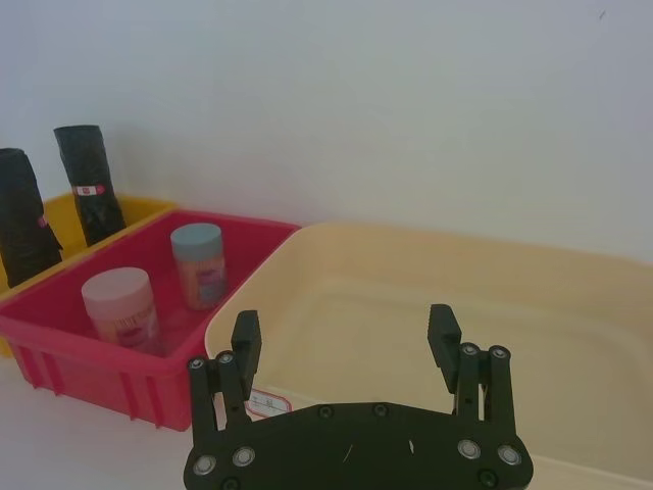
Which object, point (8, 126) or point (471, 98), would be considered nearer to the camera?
point (471, 98)

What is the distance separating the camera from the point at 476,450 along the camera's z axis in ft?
0.34

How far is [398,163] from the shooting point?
0.41 m

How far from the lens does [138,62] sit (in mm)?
460

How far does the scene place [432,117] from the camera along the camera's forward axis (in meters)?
0.38

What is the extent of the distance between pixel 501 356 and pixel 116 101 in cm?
52.3

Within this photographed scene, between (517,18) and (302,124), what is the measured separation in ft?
0.71

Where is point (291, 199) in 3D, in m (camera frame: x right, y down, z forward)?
(-0.043, -0.053, 0.468)

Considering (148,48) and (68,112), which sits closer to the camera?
(148,48)

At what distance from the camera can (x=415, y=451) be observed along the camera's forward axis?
4.08 inches

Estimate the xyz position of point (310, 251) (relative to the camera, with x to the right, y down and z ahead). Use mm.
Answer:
(-19, 7, 439)

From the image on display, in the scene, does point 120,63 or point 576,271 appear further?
point 120,63

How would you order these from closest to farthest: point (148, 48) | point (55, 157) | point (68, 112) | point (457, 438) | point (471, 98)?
point (457, 438) → point (471, 98) → point (148, 48) → point (68, 112) → point (55, 157)

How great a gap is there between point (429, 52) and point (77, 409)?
41.4 cm

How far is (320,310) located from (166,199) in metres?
0.27

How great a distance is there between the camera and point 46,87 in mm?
519

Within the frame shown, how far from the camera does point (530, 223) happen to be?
0.39 m

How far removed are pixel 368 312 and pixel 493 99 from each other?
23.3 cm

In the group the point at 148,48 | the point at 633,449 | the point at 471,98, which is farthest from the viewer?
the point at 148,48

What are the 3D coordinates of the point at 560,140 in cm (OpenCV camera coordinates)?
(20.2, -9.1, 34.6)

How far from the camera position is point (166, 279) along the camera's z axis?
1.531 feet

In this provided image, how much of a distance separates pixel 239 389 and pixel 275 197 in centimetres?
35.6

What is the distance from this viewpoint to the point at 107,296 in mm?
301
